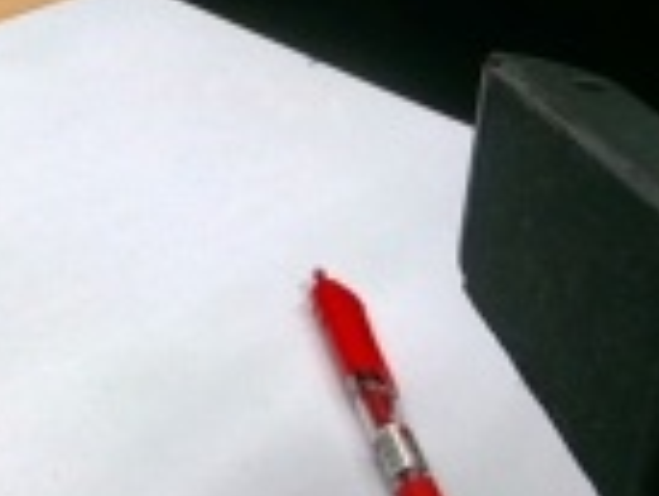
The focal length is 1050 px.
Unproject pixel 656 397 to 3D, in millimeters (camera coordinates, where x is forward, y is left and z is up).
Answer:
(89, -25, -12)

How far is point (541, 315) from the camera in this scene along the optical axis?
10.6 cm

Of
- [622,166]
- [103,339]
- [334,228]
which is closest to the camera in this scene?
[622,166]

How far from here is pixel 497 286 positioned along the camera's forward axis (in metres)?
0.115

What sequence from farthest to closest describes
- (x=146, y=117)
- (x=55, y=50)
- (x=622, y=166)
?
1. (x=55, y=50)
2. (x=146, y=117)
3. (x=622, y=166)

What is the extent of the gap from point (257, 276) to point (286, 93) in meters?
0.140

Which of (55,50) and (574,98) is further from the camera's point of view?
(55,50)

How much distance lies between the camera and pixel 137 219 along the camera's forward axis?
14.89 inches

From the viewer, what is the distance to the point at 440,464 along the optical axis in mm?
309

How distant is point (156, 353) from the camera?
12.68 inches

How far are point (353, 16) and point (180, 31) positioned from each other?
59.9cm

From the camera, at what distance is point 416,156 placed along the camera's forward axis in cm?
45.0

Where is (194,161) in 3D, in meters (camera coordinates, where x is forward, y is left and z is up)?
(0.418, 0.055, 0.035)

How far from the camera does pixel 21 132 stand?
0.411m

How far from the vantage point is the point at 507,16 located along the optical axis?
3.145ft

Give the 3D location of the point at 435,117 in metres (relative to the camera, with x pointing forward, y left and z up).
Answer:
(0.480, -0.045, 0.059)

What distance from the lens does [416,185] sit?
1.413 ft

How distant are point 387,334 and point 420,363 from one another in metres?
0.016

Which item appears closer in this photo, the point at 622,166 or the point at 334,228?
the point at 622,166

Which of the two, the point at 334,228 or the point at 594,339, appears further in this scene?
the point at 334,228

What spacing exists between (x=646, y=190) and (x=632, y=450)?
0.021 meters

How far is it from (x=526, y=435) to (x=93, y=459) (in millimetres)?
128

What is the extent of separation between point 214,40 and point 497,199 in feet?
1.355
